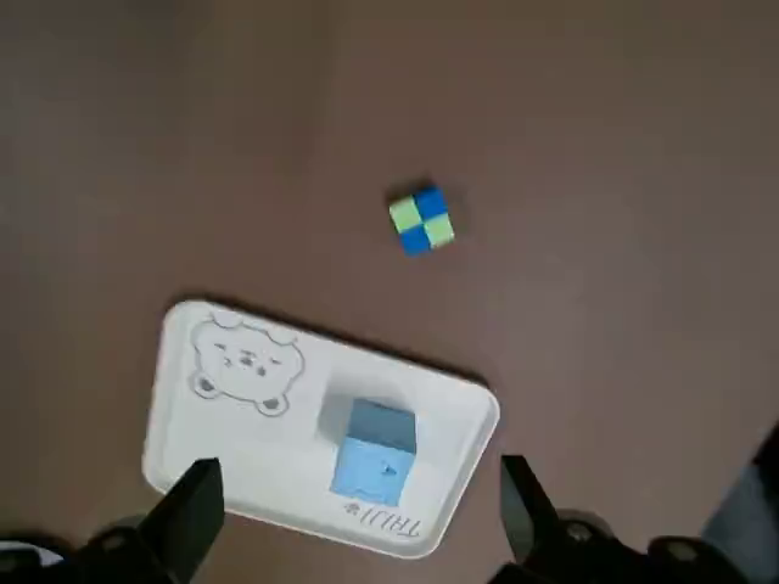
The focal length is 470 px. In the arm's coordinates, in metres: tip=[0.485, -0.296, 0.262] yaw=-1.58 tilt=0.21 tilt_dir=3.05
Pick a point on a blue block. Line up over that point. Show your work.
Blue block: pixel (431, 203)
Going straight down, the gripper lands at: (386, 260)
Offset right in the image ~ 0.037 m
Offset up in the image ~ 0.050 m
Image right, in the arm's axes = (cos(yaw), sin(yaw)) = (cos(-1.58), sin(-1.58)) = (-0.009, -1.000)
Image up, in the arm's axes = (-sin(yaw), cos(yaw)) = (1.000, -0.009)
Move = offset right * image right + offset up * image up = 0.037 * (-0.009, -1.000) + 0.050 * (1.000, -0.009) = (0.050, -0.037) m
Goal = tip + move = (0.485, -0.296) + (0.050, -0.037) = (0.535, -0.333) m
Length of the move = sqrt(0.050**2 + (-0.037)**2) = 0.062 m
Lined up to begin with (within 0.02 m)? 0.062 >= 0.02, so no
